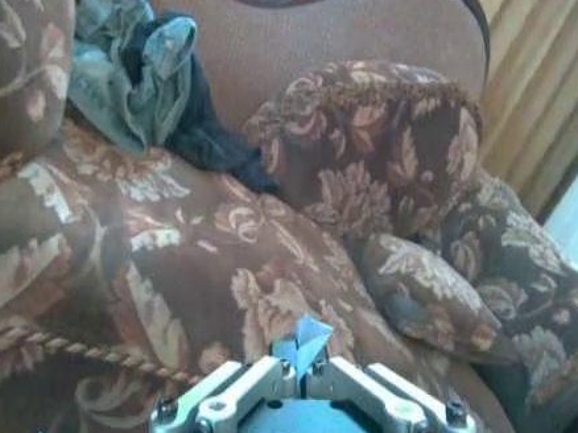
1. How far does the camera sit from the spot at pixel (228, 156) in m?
Roughly 1.115 metres
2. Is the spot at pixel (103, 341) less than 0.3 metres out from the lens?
No
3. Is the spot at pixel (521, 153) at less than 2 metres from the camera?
No
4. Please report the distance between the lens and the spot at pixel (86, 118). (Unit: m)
Roughly 0.899 metres
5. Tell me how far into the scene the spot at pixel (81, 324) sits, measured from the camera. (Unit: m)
Roughly 0.565 metres
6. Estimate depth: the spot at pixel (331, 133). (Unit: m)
Roughly 1.239 metres
